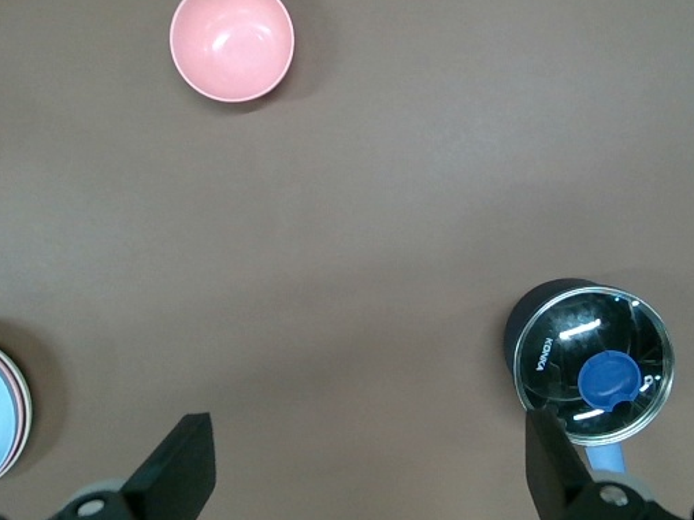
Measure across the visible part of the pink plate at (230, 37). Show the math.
True size ≈ 13.6 cm
Edge pixels: (170, 39), (293, 39)
Size in the image = 293 − 170 = 123 px
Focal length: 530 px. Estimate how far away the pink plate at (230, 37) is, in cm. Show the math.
Distance from the camera = focal length × true size ÷ size in the image = 530 × 13.6 ÷ 123 = 58.6 cm
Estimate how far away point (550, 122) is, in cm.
63.0
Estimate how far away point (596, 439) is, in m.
0.572
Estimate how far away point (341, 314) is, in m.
0.646
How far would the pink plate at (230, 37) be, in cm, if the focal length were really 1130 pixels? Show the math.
Distance from the camera = focal length × true size ÷ size in the image = 1130 × 13.6 ÷ 123 = 124.9 cm
